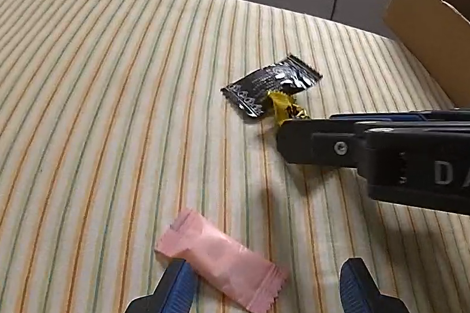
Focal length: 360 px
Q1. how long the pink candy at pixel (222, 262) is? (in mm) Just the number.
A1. 48

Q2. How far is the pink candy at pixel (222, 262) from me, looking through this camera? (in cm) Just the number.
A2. 12.5

